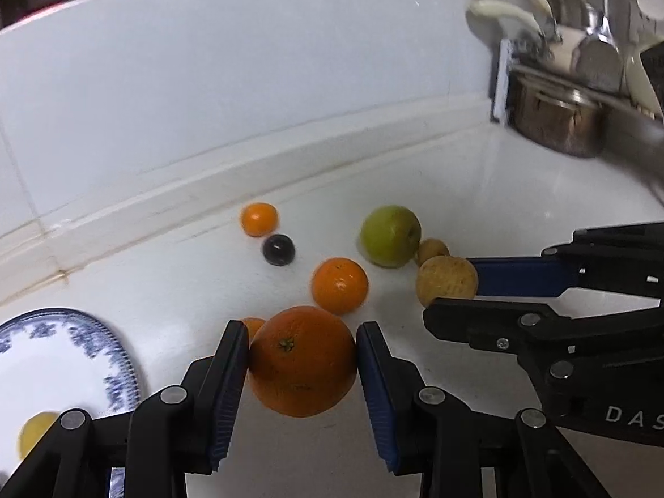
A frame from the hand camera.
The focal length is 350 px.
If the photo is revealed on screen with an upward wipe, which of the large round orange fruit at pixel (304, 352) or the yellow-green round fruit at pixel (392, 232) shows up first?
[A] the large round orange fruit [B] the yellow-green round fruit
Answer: A
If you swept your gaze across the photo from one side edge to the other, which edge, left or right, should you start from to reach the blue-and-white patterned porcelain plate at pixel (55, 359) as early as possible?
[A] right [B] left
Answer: B
